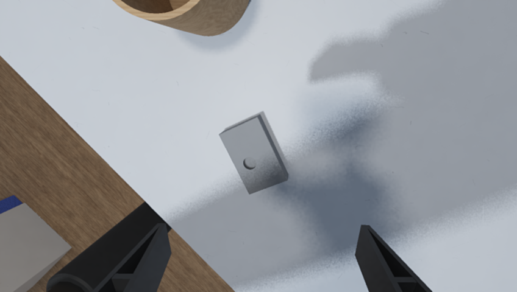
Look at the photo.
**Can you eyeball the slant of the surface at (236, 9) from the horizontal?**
88°

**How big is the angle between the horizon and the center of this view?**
72°

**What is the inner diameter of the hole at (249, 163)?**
1.4 centimeters

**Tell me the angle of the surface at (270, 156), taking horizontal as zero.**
0°

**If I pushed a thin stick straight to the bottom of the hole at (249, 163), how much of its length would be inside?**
0.5 centimeters

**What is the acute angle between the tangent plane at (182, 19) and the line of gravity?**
0°

